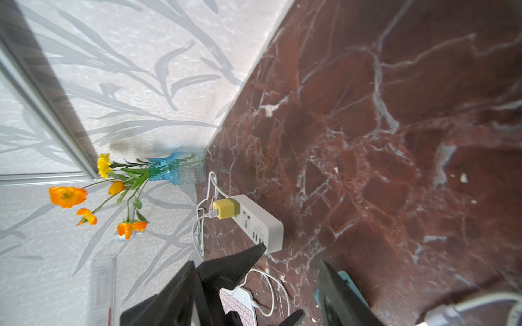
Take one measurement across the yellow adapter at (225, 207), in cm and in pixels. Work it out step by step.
Actual span ~ 4.6 cm
Endpoints: (217, 210), (239, 204)
Apparent span = sqrt((239 - 217)**2 + (210 - 204)**2) = 23 px
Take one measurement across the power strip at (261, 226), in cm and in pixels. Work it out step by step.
Actual span ~ 11.5 cm
Endpoints: (239, 206), (282, 246)
Apparent span = sqrt((282 - 239)**2 + (246 - 206)**2) = 59 px
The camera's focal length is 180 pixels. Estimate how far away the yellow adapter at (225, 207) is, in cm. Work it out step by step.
Depth = focal length * actual span / apparent span = 180 * 4.6 / 23 = 36.0 cm
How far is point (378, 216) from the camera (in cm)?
18.2
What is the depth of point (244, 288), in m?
0.454
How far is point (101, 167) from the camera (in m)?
0.556
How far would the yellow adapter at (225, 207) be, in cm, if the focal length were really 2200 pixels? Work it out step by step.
Depth = focal length * actual span / apparent span = 2200 * 4.6 / 23 = 440.0 cm
